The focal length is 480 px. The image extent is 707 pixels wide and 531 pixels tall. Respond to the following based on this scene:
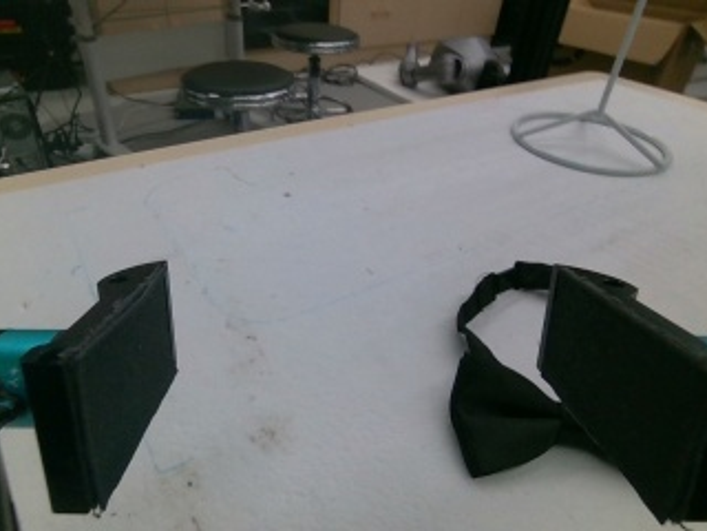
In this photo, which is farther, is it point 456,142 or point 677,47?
point 677,47

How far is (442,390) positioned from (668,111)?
51.9 cm

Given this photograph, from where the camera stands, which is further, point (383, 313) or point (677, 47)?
point (677, 47)

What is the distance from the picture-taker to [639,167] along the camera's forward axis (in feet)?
1.44

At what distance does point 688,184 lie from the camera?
1.363ft

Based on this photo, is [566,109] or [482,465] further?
[566,109]

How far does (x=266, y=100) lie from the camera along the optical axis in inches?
47.63

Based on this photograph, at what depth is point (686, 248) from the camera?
335 millimetres

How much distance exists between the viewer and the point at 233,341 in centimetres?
22.9

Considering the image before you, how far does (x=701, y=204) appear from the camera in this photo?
0.39 m

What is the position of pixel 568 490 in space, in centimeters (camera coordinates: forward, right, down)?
(18.8, 8.1, 8.5)

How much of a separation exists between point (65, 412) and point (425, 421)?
166mm

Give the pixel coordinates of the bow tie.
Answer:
(504, 399)

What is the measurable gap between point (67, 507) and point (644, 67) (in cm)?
215.1

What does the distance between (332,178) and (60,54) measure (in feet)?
8.00

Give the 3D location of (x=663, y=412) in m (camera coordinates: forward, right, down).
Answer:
(0.073, 0.045, 0.021)

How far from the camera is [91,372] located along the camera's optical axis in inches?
2.56

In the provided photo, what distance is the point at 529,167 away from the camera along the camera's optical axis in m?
0.42
